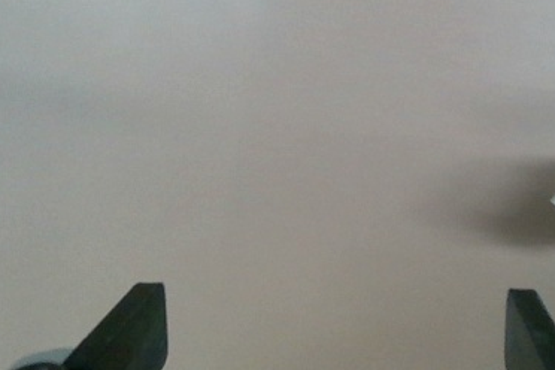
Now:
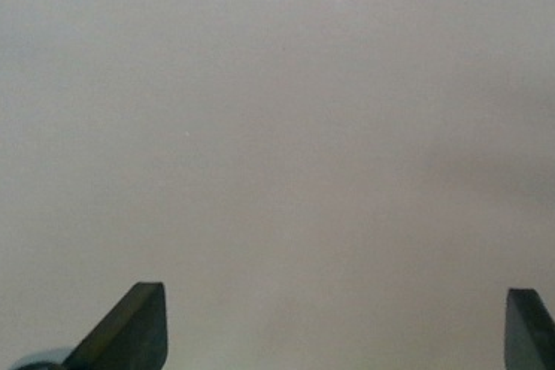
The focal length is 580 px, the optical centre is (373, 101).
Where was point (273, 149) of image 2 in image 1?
[64, 199]
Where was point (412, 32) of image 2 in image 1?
[202, 67]
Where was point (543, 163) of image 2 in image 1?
[354, 201]
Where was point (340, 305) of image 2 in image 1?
hidden
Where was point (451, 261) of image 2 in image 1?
[266, 313]
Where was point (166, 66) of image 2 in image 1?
out of view
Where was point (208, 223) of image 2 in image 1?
out of view
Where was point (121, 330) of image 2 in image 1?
on the gripper
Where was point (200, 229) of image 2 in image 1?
out of view
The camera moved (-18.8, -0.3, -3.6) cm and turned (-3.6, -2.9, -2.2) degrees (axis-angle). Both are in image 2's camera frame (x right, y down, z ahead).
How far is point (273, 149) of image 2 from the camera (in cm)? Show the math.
Same point in image 1: (64, 199)
Lens distortion: small
Without the rotation = (64, 199) rotated by (3.6, 2.9, 2.2) degrees = (100, 149)
Parallax in x = 100 - 273 = -173 px
Pixels from centre = 100 - 373 = -273 px
Depth = (focal length · move right - pixels from centre · move ahead) / parallax = (580 · (-18.8) - (-273) · (-3.6)) / (-173) = (-10904 - 982.8) / (-173) = -11886.8 / (-173) = 68.7 cm
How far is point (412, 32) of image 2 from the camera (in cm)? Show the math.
Same point in image 1: (202, 67)
Lens distortion: small
Without the rotation = (202, 67) rotated by (3.6, 2.9, 2.2) degrees = (235, 25)
Parallax in x = 235 - 412 = -177 px
Pixels from centre = 235 - 373 = -138 px
Depth = (focal length · move right - pixels from centre · move ahead) / parallax = (580 · (-18.8) - (-138) · (-3.6)) / (-177) = (-10904 - 496.8) / (-177) = -11400.8 / (-177) = 64.4 cm
